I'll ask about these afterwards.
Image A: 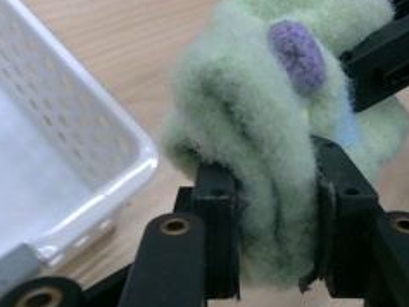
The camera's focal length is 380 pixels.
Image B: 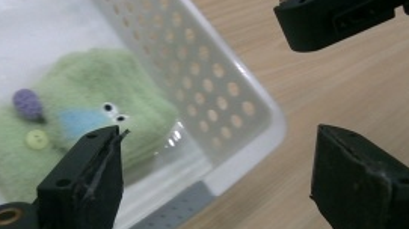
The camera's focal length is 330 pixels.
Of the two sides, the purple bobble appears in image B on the left.
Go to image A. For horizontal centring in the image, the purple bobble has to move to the left.
